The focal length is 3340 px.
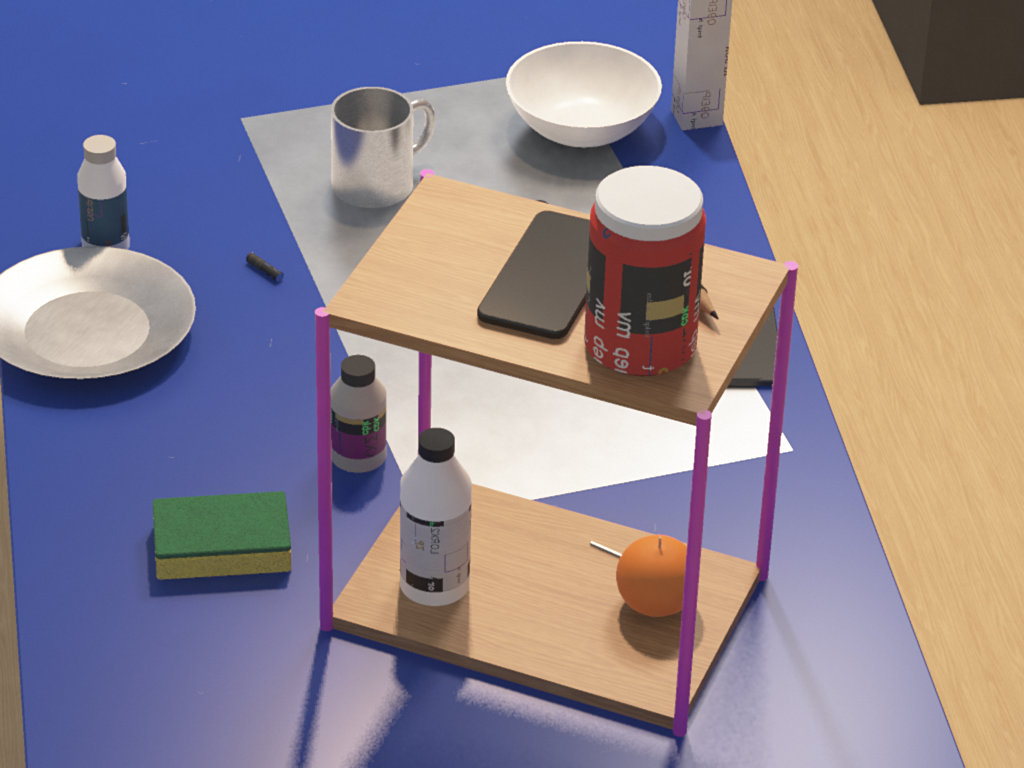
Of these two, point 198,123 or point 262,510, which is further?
point 198,123

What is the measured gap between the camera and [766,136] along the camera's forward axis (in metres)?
4.802

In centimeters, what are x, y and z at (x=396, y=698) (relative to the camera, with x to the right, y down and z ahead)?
(-9.4, 25.7, 272.7)

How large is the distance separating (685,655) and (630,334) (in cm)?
29.3

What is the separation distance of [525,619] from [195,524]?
0.297 metres

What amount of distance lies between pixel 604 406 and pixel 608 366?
50.2cm

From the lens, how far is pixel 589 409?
9.937 feet

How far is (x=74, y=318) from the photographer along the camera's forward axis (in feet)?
10.204

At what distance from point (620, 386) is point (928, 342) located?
6.439 ft

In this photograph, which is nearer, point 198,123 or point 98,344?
point 98,344

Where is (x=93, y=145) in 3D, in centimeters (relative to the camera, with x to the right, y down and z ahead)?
(-39.3, -22.4, 313.4)

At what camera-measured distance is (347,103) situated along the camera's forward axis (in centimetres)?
327.1

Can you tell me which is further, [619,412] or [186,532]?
[619,412]

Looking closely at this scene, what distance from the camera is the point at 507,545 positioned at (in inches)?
112.54

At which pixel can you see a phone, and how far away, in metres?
(542, 278), 2.615 metres

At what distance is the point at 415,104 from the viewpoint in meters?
3.274

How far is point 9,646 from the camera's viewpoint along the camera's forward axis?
3.924 m

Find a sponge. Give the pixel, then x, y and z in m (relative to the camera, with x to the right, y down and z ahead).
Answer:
[221, 535], at (-0.247, 0.129, 2.836)

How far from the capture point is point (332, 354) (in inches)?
121.41
